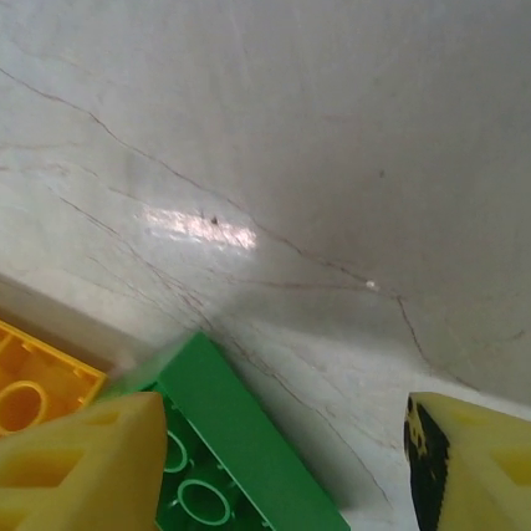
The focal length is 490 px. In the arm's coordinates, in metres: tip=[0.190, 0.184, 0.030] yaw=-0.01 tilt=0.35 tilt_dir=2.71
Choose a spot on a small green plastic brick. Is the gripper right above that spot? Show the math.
Small green plastic brick: pixel (234, 475)
Spot straight below the gripper: (313, 359)
Gap right in the picture ≈ -0.010 m
Gap up in the picture ≈ -0.015 m
Picture right, in the arm's axes = (cos(yaw), sin(yaw)) = (cos(-0.01), sin(-0.01)) = (1.000, -0.010)
Picture up, in the arm's axes = (-sin(yaw), cos(yaw)) = (0.010, 1.000)
Move = gap right × picture right + gap up × picture up = -0.010 × (1.000, -0.010) + (-0.015) × (0.010, 1.000) = (-0.010, -0.015) m
Target = tip + move = (0.190, 0.184) + (-0.010, -0.015) = (0.180, 0.169) m
Length of the move = √((-0.010)² + (-0.015)²) = 0.018 m
Lined up (within 0.02 m)? 0.018 < 0.02, so yes
